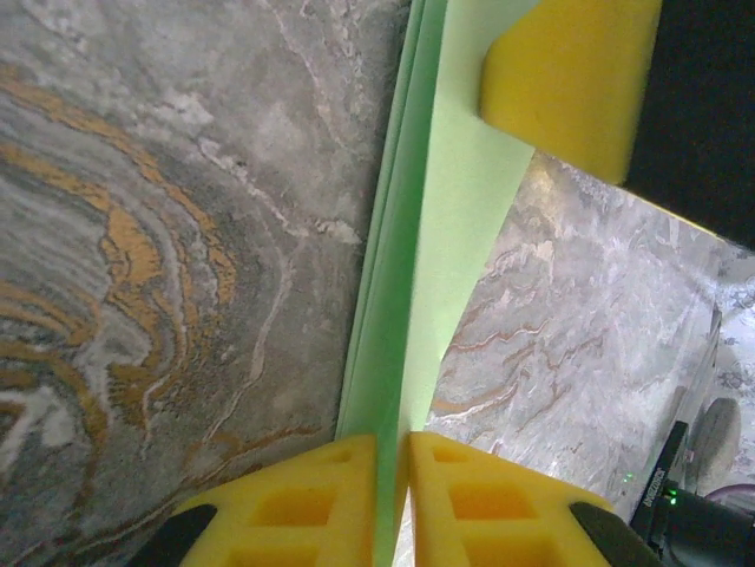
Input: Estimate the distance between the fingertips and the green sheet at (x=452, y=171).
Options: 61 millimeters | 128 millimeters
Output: 61 millimeters
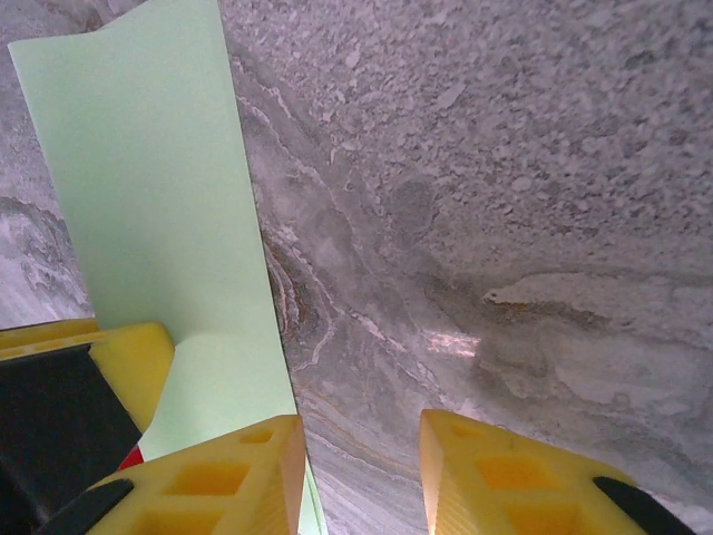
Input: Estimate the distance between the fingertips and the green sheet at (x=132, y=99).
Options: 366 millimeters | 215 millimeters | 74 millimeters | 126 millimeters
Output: 126 millimeters
